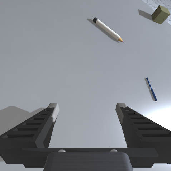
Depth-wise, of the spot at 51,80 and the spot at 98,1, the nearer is the spot at 51,80.
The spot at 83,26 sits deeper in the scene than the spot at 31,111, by 10 centimeters.
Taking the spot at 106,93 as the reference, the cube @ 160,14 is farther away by 15 centimeters.
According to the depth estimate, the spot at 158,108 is 20 centimeters from the camera.
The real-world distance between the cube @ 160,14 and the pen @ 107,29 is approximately 22 centimeters.
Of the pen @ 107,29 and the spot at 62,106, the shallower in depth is the spot at 62,106.
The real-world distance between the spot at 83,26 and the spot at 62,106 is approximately 19 centimeters.
